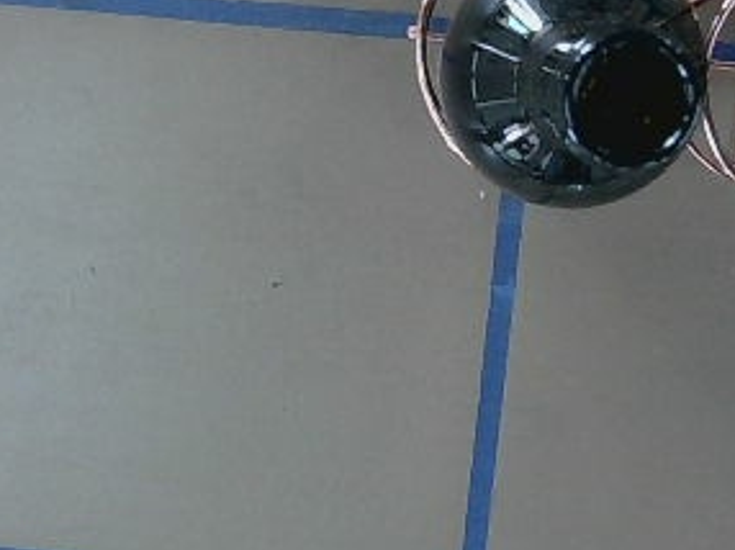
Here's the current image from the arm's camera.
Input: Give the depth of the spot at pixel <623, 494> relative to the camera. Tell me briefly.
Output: Along the camera's viewing axis, the spot at pixel <623, 494> is 50.2 centimetres out.
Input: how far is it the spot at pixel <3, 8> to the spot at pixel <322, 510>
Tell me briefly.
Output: Straight-line distance, the spot at pixel <3, 8> to the spot at pixel <322, 510>: 24.3 centimetres.
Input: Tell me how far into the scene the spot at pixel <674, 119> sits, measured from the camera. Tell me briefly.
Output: The spot at pixel <674, 119> sits 21.5 centimetres from the camera.
